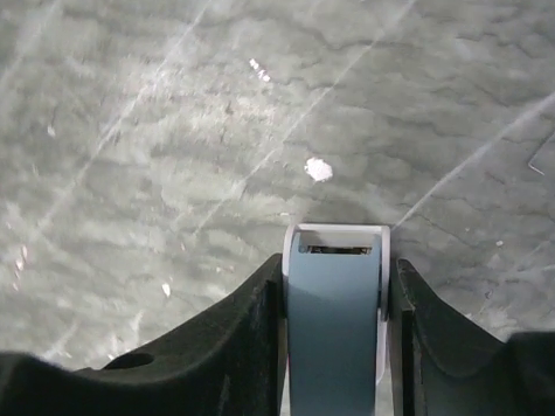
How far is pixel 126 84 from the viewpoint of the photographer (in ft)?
0.462

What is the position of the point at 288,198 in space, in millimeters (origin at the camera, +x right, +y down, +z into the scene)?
(4, -3, 146)

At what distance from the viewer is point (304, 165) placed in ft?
0.457

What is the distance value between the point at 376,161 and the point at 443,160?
18 mm

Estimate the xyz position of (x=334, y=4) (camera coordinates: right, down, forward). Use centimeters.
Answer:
(1.4, -4.8, 11.8)

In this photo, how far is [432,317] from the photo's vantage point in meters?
0.092

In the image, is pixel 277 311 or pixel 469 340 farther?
pixel 277 311

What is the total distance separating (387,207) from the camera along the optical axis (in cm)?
14.0

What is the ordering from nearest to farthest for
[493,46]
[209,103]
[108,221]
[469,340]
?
[469,340]
[493,46]
[209,103]
[108,221]

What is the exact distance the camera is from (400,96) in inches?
4.88

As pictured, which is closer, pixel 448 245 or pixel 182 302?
pixel 448 245

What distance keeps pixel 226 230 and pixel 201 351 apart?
0.075 metres

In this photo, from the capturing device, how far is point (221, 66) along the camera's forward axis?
0.132 meters

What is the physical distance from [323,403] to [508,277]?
64 mm

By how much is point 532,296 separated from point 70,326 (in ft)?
0.514

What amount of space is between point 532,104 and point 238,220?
0.286ft

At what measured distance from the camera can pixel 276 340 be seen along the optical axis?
0.126m

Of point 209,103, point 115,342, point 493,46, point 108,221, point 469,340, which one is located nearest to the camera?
point 469,340

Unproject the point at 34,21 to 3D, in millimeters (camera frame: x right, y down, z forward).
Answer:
(-60, -47, 138)

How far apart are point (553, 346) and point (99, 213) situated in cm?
15.0

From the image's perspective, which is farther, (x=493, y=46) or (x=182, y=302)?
(x=182, y=302)

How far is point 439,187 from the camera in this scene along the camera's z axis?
0.133 m

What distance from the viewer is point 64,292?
0.606ft
